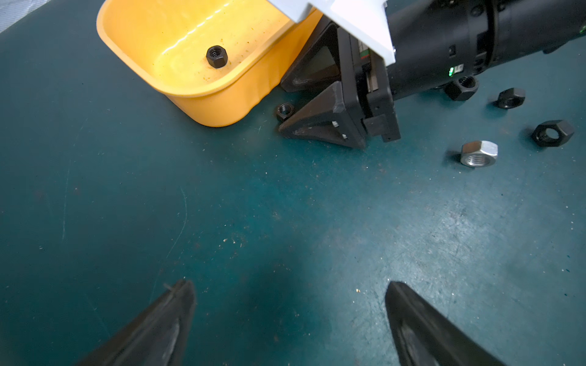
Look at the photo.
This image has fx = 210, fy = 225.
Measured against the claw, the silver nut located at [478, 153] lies right.
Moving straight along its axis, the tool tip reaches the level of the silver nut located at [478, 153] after 4.0 in.
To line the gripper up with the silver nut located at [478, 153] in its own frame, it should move 6.3 in to the right and 1.0 in up.
